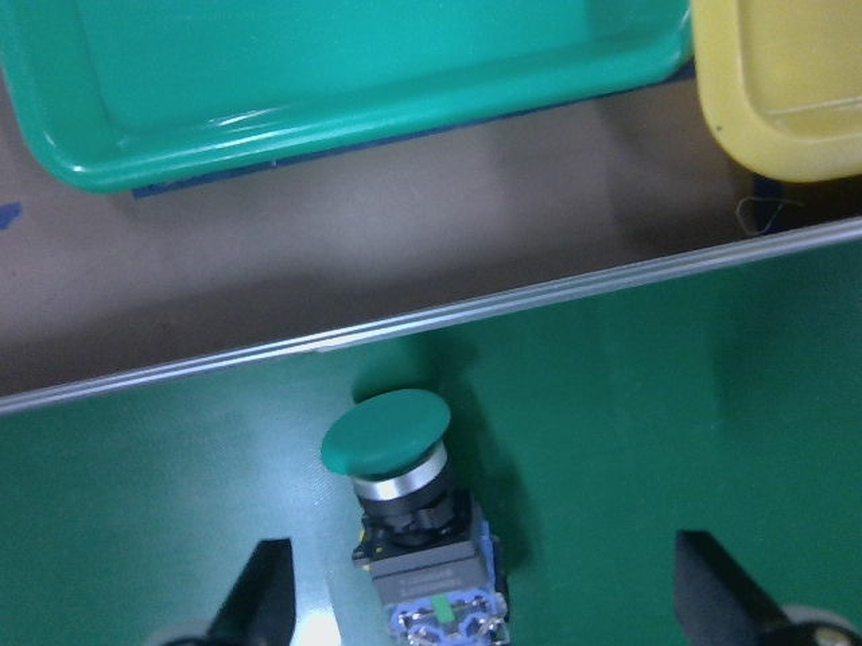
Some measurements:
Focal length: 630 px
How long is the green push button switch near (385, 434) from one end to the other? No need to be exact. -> 4 cm.
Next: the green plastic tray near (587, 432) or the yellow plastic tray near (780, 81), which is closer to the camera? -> The green plastic tray.
